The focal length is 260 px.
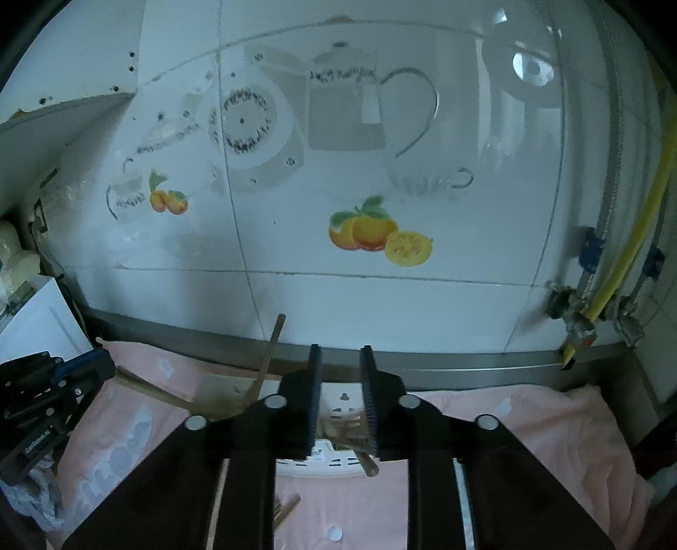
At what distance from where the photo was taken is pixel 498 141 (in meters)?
0.170

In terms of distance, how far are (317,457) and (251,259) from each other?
22.7cm

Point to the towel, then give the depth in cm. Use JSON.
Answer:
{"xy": [529, 423], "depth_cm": 28.4}

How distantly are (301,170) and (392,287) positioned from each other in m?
0.149

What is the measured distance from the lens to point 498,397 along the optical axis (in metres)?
0.298

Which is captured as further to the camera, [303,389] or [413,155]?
[413,155]

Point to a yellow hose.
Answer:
(626, 254)

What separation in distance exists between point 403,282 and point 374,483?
0.263 metres

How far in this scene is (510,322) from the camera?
271 mm

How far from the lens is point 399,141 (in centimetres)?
19.0

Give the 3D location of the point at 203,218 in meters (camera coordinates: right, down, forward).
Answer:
(-0.150, -0.078, 0.256)

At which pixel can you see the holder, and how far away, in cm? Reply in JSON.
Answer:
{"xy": [339, 408], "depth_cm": 26.8}

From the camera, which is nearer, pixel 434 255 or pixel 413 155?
pixel 413 155

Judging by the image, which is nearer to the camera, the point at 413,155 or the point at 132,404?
the point at 413,155

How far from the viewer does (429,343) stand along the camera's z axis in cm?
30.7

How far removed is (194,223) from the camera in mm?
261

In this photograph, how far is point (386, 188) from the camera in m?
0.215

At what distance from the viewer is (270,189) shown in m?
0.230

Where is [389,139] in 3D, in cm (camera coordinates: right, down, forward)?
(4.4, -12.4, 19.0)

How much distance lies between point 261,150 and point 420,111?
145 mm
